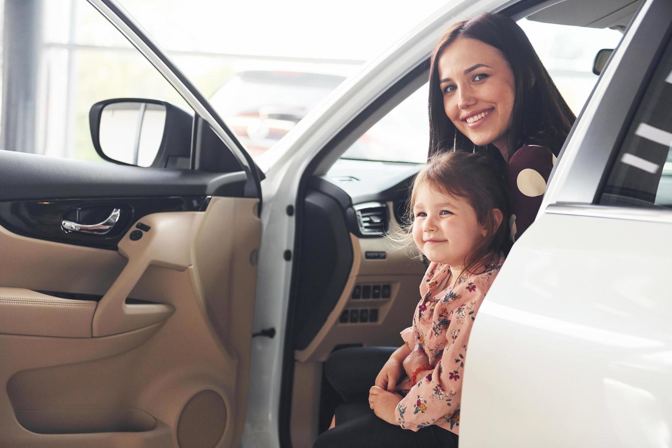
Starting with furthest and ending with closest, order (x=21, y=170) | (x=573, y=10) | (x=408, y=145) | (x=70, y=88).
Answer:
(x=70, y=88)
(x=408, y=145)
(x=573, y=10)
(x=21, y=170)

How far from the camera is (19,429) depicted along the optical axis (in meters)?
1.63

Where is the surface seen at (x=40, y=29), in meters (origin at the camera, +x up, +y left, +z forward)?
(2.06, 3.15, 6.80)

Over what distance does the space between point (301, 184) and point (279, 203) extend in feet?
0.32

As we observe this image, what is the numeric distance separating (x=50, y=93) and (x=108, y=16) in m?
7.07

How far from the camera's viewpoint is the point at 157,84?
9203mm

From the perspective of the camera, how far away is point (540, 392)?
34.0 inches

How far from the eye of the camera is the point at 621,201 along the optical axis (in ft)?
3.24

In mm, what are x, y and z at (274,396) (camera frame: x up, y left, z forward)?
(-555, 199, 2057)

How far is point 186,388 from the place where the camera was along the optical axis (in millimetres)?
1827

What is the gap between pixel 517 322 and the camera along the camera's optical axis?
36.8 inches

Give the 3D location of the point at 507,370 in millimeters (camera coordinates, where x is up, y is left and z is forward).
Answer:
(-211, -247, 922)

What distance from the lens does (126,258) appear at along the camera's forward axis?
1747mm

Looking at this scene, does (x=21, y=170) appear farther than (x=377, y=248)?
No

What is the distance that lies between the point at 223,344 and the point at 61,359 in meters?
0.45

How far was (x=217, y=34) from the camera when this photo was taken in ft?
28.6

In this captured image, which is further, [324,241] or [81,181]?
[324,241]

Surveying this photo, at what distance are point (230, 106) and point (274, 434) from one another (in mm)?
6103

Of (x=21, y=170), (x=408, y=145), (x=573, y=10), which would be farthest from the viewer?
(x=408, y=145)

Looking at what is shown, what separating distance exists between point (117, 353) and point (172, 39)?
7565 millimetres

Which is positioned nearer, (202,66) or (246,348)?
(246,348)

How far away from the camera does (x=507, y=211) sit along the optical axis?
1.45m

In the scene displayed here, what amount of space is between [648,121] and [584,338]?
0.39 meters
